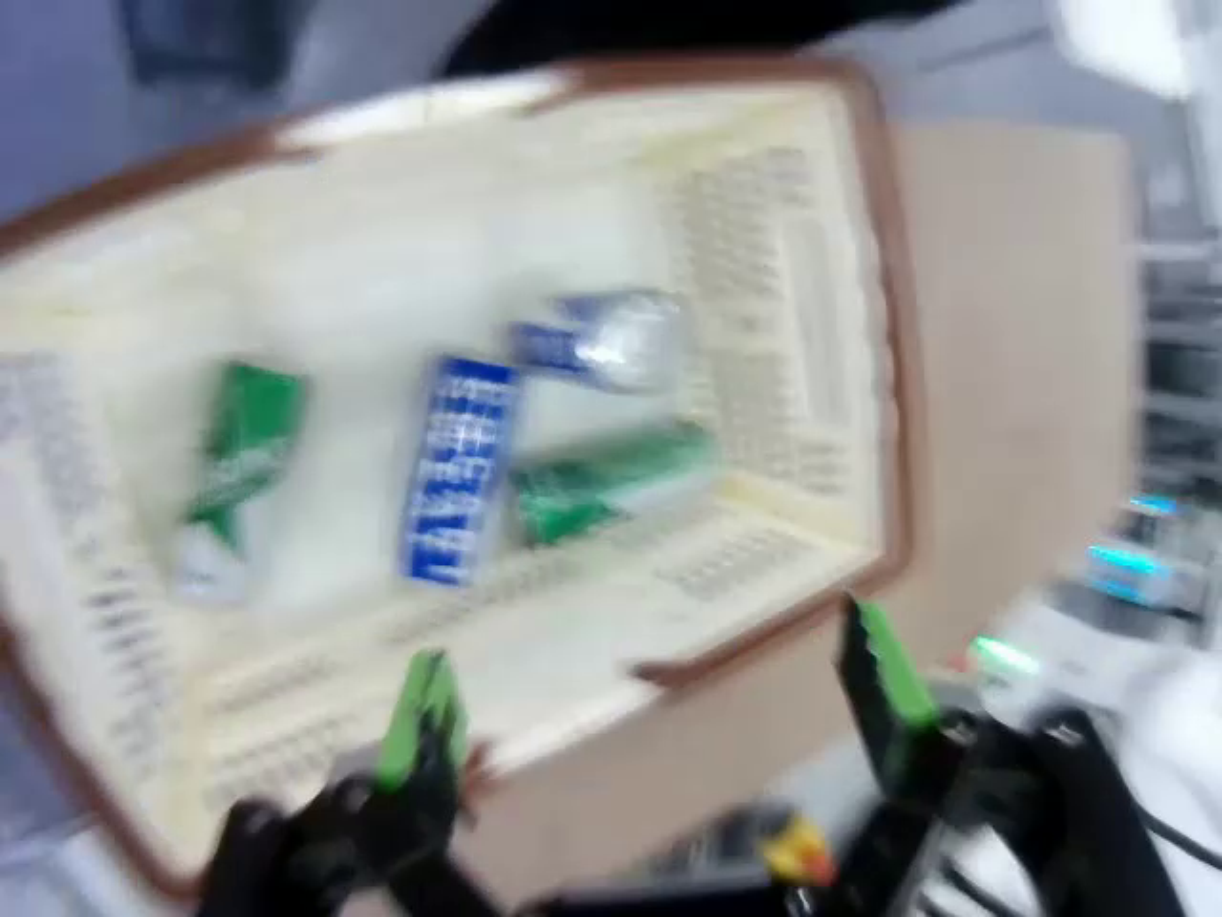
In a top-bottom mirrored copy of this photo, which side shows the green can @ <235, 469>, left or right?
Left
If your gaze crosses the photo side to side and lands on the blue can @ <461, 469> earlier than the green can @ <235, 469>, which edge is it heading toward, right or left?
Left
